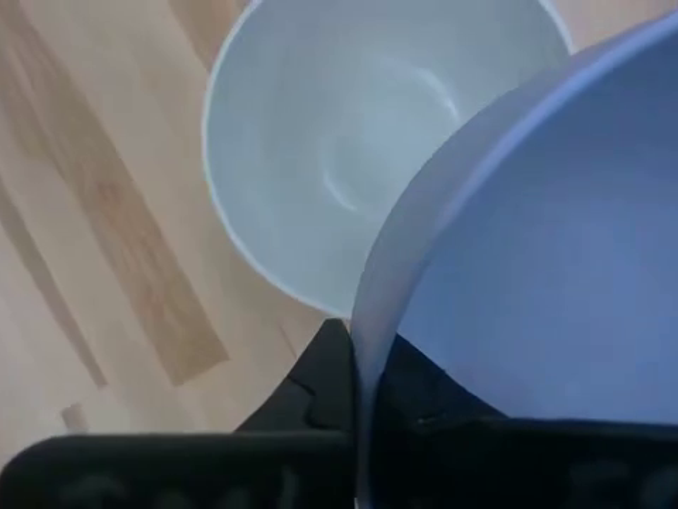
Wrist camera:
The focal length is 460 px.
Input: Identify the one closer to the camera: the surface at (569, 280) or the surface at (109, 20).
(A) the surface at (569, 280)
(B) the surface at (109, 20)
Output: A
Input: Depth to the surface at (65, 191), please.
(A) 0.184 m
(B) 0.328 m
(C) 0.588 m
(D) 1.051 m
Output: B
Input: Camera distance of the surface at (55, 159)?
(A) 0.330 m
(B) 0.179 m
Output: A
